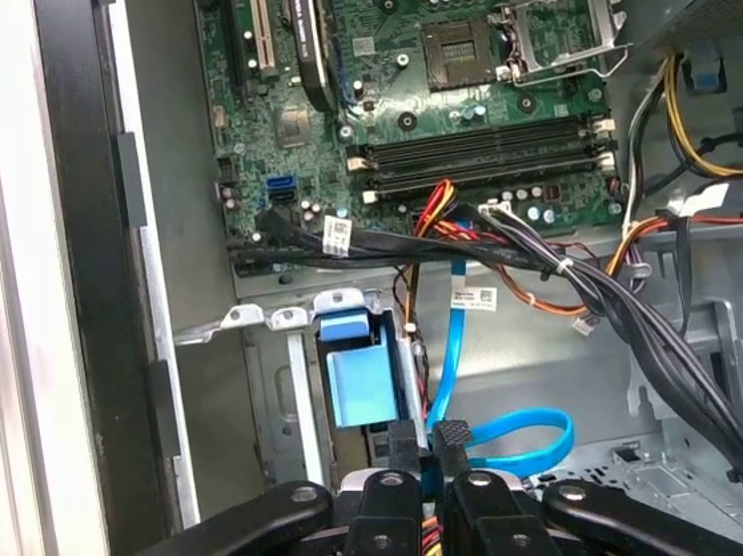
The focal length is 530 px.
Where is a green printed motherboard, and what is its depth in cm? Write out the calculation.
Position in the image: (390, 56)
Edges: (206, 81), (599, 71)
Size in pixels = √((599 - 206)² + (81 - 71)²) = 393 px
True size ≈ 23.8 cm
Distance = focal length · true size / size in pixels = 530 · 23.8 / 393 = 32.1 cm
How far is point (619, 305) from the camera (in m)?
0.249
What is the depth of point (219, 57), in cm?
32.8
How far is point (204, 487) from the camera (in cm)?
23.1
